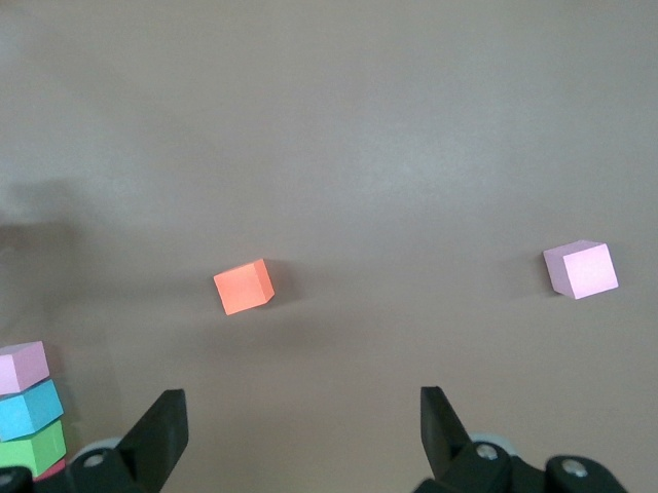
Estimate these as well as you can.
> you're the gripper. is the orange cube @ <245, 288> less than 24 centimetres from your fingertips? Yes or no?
No
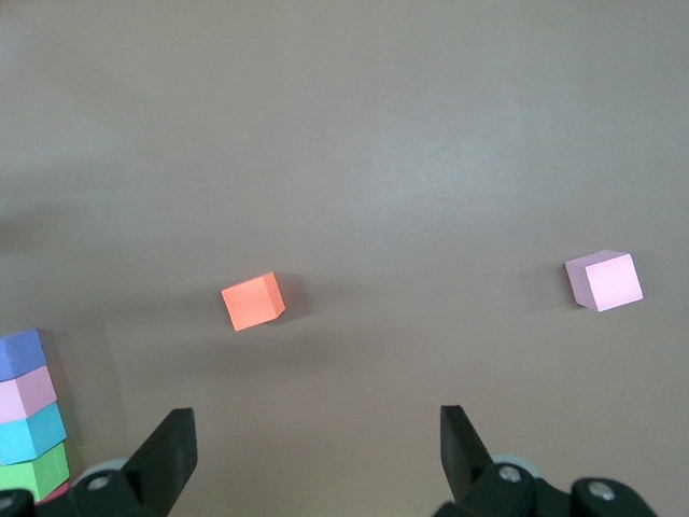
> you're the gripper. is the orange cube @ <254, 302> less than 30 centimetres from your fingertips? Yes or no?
No
